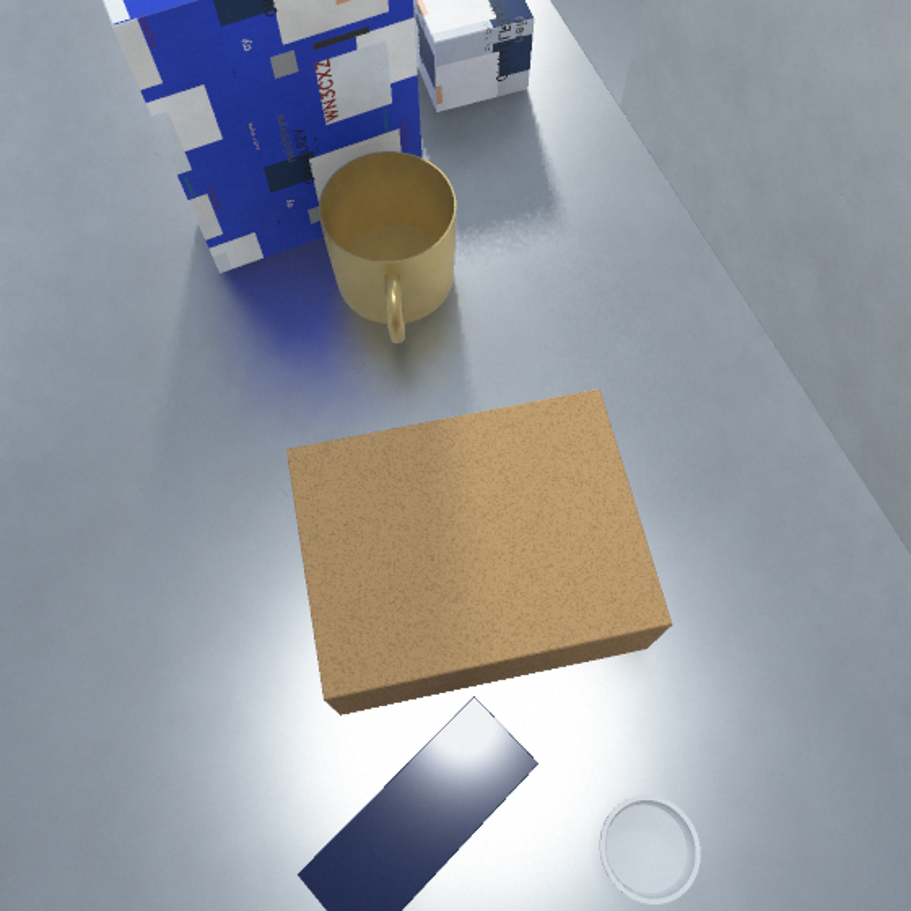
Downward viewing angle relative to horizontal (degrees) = 67
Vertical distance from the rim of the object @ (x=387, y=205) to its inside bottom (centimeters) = 7.3
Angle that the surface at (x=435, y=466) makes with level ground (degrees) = 0
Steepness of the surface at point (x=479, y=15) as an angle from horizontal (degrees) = 0
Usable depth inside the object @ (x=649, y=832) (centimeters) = 1.1
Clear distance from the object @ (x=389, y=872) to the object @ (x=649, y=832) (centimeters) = 4.6
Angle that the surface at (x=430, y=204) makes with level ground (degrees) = 88
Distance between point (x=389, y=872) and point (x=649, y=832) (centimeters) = 14.5
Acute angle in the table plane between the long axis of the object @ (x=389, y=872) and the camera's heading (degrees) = 46
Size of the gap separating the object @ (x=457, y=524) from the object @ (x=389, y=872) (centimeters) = 0.7
